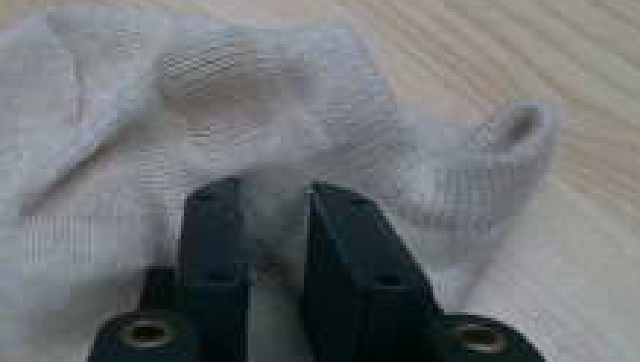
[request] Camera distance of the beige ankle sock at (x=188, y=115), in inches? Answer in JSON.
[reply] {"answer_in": 3.8}
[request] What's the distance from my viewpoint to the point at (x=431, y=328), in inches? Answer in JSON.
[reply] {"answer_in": 2.8}
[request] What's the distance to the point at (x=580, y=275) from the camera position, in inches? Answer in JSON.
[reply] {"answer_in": 4.9}
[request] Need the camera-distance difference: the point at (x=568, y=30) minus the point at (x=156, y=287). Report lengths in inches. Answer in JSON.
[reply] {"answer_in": 2.9}
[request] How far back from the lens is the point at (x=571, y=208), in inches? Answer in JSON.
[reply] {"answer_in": 5.2}
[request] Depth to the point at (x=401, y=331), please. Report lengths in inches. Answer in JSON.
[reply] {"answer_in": 2.8}
